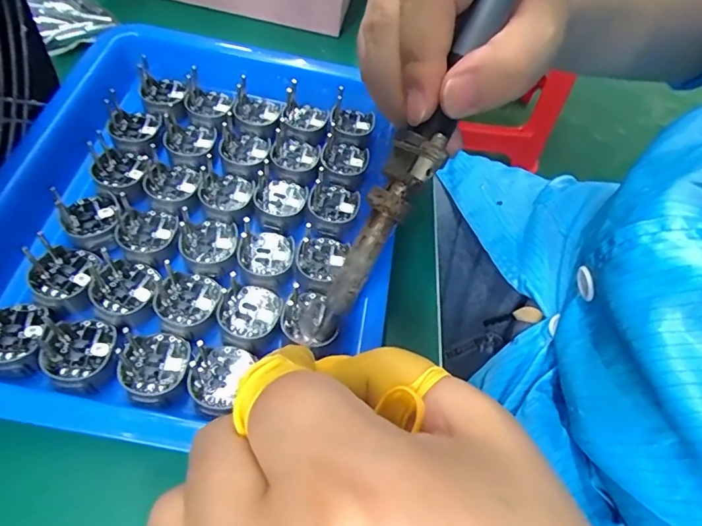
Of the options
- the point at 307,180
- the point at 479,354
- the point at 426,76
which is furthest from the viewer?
the point at 479,354

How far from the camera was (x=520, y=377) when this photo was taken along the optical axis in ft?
0.993

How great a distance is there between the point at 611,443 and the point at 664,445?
0.082 feet

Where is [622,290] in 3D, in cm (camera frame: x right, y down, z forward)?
(12.8, 1.3, 22.9)

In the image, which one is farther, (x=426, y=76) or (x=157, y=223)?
(x=157, y=223)

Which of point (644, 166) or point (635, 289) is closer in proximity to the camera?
point (635, 289)

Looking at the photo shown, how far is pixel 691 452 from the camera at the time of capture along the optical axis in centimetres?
19.0

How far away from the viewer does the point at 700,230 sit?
0.215 m

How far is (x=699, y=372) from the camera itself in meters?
0.196

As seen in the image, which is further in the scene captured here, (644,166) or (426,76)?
(644,166)

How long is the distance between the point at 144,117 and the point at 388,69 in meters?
0.144

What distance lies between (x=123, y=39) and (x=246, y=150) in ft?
0.316

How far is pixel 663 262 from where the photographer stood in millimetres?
215

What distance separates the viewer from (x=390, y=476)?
0.293ft

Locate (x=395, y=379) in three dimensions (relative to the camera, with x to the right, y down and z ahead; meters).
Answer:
(0.013, 0.033, 0.137)

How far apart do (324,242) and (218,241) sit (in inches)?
1.96

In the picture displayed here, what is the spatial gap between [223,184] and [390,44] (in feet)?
0.351

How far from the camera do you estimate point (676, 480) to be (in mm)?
194

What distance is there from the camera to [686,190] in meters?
0.235

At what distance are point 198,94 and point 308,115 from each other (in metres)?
0.061

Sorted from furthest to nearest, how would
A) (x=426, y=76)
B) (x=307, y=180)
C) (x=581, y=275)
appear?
(x=581, y=275) > (x=307, y=180) > (x=426, y=76)

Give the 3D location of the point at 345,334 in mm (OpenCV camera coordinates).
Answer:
(-2, 30, 206)

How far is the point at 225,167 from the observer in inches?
9.75
